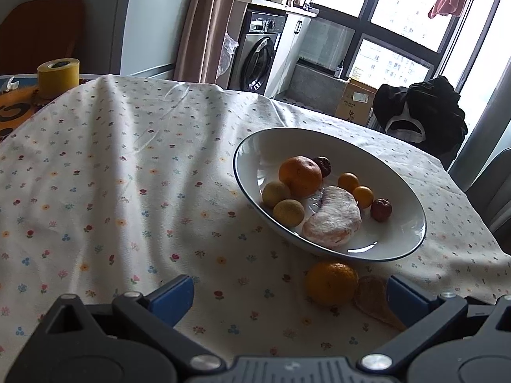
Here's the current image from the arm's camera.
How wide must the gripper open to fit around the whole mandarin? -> It measures about 3.9 cm.
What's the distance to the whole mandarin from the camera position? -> 20.1 cm, roughly.
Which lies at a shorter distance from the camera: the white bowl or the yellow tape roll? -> The white bowl is closer to the camera.
